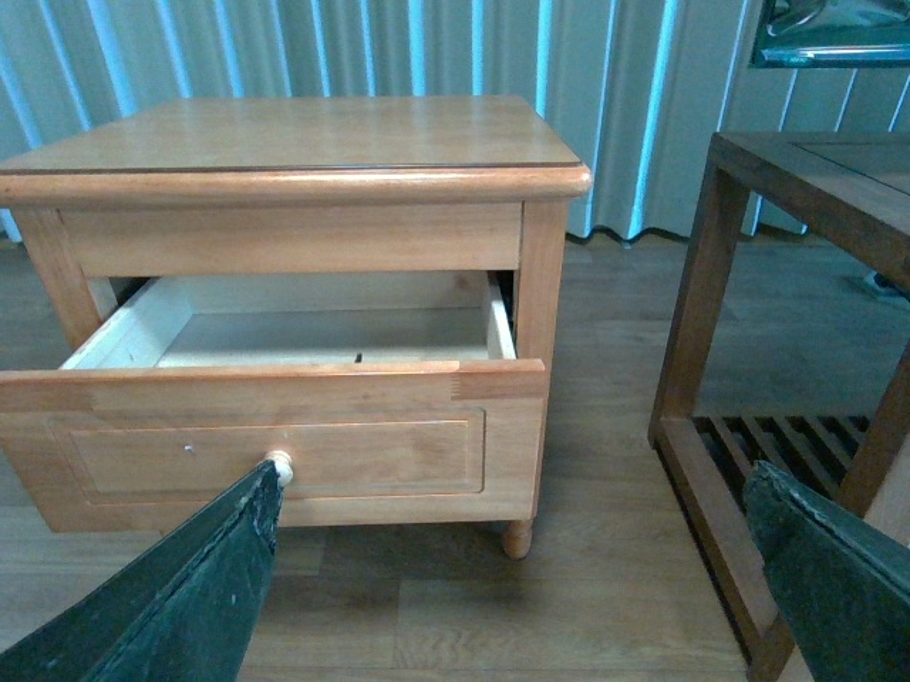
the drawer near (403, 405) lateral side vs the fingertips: left
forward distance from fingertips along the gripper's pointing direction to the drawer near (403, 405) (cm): 23.3
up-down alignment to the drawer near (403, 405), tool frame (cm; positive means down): 15.4
